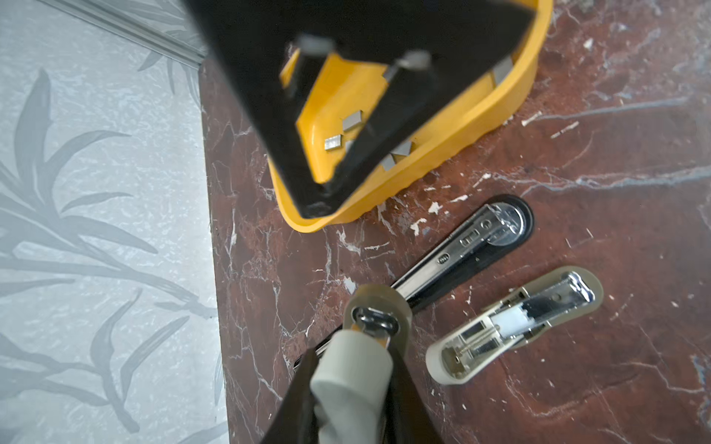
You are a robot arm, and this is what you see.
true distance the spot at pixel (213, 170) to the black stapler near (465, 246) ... 543 mm
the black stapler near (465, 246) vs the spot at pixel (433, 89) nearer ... the spot at pixel (433, 89)
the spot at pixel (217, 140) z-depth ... 531 mm
